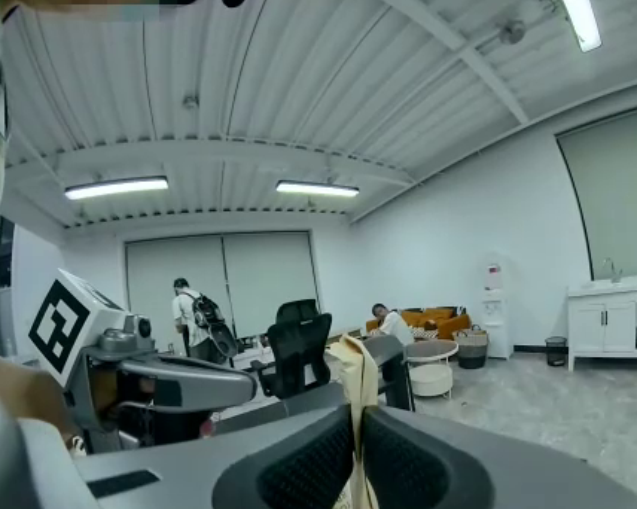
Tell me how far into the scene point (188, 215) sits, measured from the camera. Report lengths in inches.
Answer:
161.0 in
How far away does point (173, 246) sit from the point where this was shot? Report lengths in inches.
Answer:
157.9 in
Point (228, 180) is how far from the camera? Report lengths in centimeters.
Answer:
339.5 cm
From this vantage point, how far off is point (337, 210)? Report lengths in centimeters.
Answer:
520.9 cm
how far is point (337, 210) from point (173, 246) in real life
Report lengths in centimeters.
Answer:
342.8 cm
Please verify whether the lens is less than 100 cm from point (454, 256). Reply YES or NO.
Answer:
NO
